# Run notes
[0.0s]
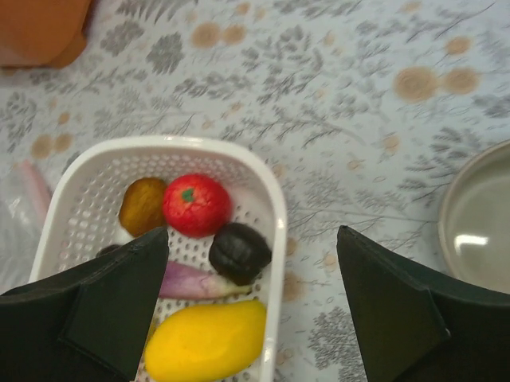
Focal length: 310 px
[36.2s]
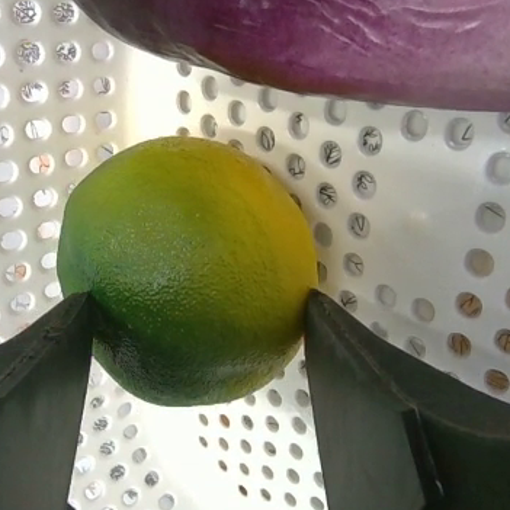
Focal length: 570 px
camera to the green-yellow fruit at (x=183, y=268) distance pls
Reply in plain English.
It's about 12.7 centimeters away.

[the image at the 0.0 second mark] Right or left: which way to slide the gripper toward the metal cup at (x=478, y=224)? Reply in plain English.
Pretty sure it's right.

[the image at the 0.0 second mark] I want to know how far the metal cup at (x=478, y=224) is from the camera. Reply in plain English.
That's 26.6 centimeters.

